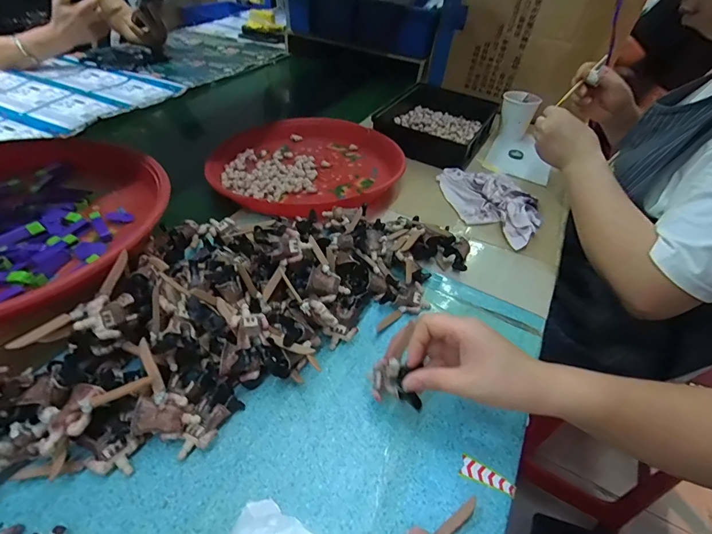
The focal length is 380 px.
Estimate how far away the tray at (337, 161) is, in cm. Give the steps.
Endpoints: (204, 167), (405, 167)
True span ≈ 34.6 cm
Span in the image = 405 - 204 = 201 px
Distance from the camera = focal length * true span / span in the image = 380 * 34.6 / 201 = 65.4 cm
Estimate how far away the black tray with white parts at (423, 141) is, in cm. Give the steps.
Endpoints: (375, 113), (483, 144)
True span ≈ 22.8 cm
Span in the image = sqrt((483 - 375)^2 + (144 - 113)^2) = 112 px
Distance from the camera = focal length * true span / span in the image = 380 * 22.8 / 112 = 77.4 cm
